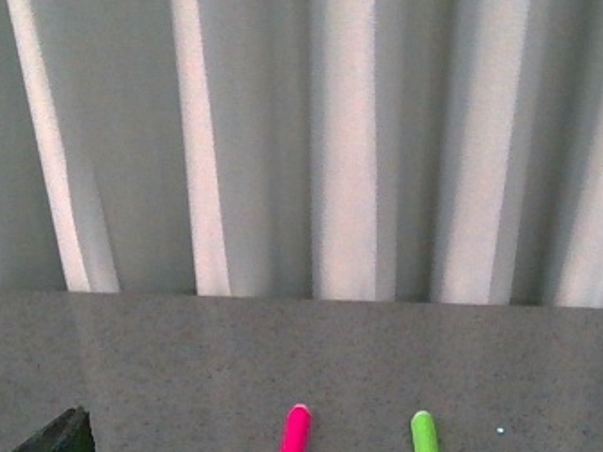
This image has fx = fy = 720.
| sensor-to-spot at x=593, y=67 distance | 56.4 cm. |
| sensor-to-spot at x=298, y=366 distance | 56.2 cm. |
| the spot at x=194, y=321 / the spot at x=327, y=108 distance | 21.7 cm. |
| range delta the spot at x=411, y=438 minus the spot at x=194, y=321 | -14.8 cm. |
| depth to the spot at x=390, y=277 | 65.4 cm. |
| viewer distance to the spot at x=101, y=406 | 52.2 cm. |
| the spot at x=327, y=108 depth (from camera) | 58.1 cm. |
